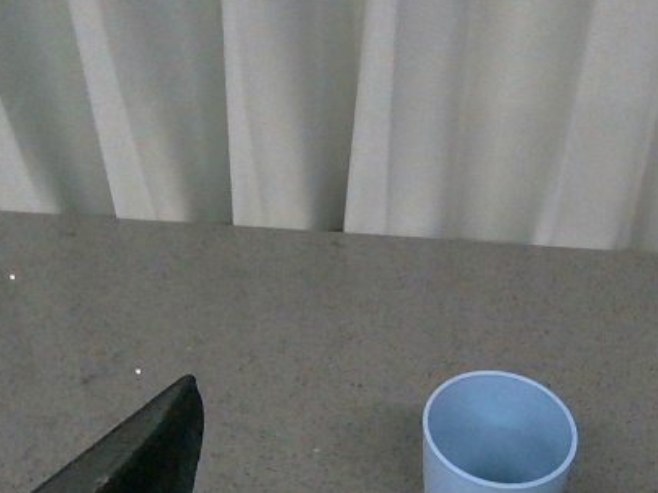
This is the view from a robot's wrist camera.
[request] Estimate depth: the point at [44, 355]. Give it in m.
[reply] Roughly 0.543 meters.
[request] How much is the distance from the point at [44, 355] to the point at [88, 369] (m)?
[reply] Roughly 0.046 meters.
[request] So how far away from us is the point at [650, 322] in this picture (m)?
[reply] Roughly 0.549 meters.
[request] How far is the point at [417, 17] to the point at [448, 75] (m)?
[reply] Roughly 0.061 meters.
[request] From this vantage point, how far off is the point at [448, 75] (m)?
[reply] Roughly 0.587 meters.
